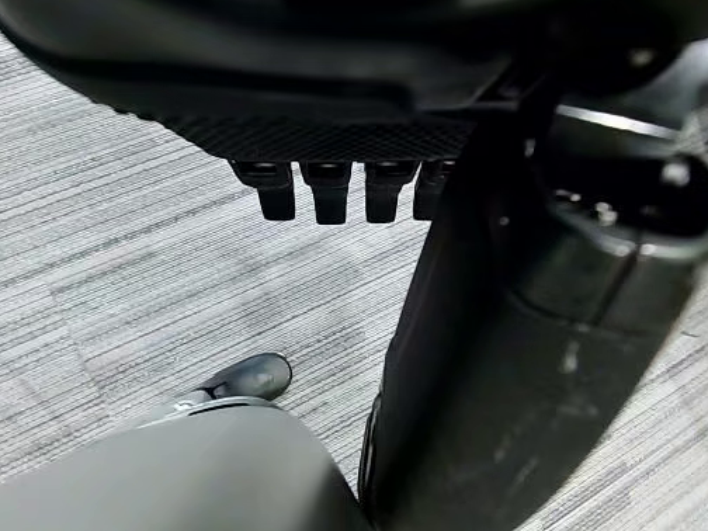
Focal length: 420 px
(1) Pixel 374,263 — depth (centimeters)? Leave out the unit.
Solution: 64.9
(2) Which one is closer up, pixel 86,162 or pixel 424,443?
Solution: pixel 424,443
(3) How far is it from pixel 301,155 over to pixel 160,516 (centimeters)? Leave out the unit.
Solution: 8.7
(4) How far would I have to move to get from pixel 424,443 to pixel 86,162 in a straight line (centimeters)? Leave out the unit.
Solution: 68.2
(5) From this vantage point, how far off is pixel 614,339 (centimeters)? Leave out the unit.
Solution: 4.6
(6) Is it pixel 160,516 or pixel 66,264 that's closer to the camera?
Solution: pixel 160,516
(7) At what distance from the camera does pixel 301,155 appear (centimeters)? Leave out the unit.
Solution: 8.7
